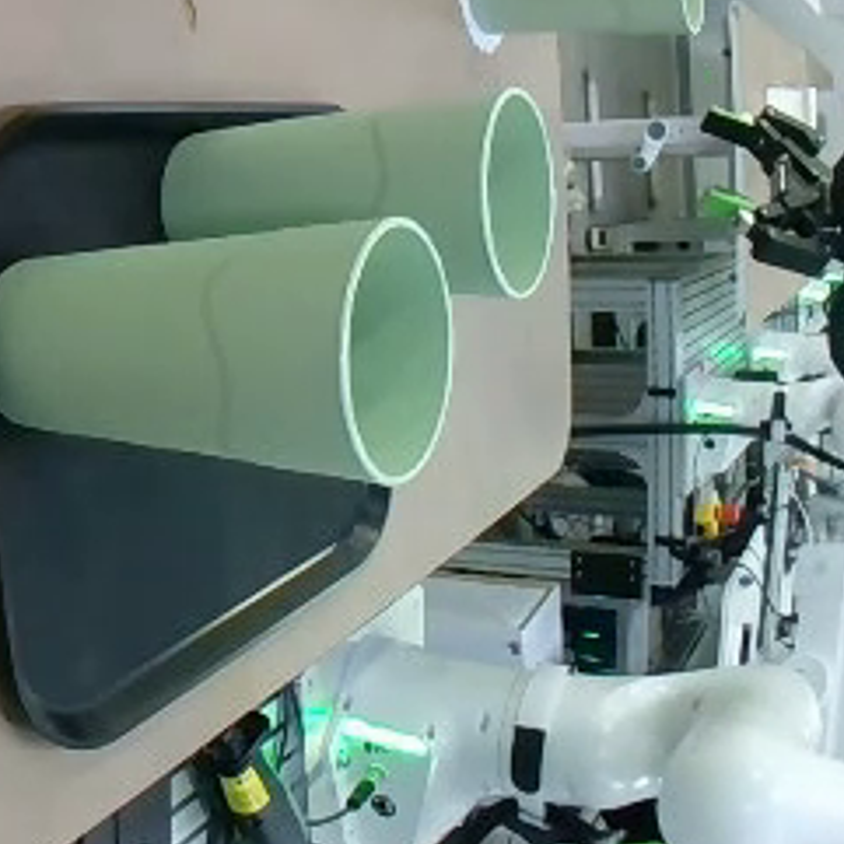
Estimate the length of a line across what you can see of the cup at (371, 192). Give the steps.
True span ≈ 17.1 cm
Edges: (162, 192), (555, 192)
Span in the image = 555 − 162 = 393 px
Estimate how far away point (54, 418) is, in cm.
45.6
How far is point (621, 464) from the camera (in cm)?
259.0
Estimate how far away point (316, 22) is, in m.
0.673
